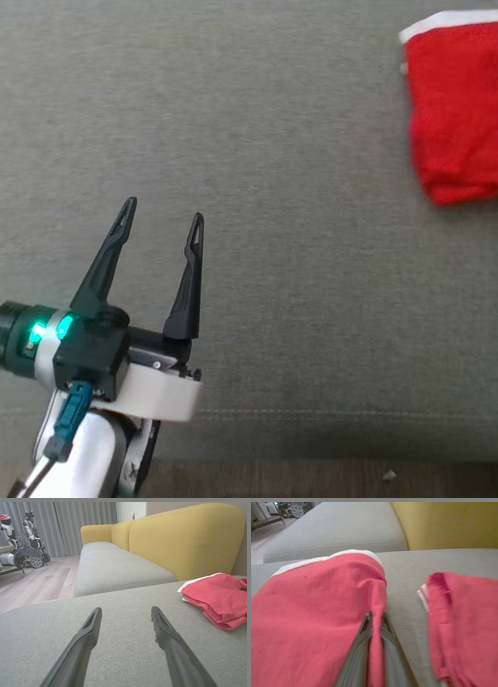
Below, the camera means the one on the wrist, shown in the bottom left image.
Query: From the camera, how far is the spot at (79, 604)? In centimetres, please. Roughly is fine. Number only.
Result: 39
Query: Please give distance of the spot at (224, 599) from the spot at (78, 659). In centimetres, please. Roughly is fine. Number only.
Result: 31
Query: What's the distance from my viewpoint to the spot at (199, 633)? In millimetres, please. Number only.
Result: 244
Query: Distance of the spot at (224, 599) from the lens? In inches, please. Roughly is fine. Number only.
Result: 10
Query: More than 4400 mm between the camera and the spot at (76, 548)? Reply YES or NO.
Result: NO
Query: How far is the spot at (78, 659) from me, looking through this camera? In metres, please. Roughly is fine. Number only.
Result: 0.06
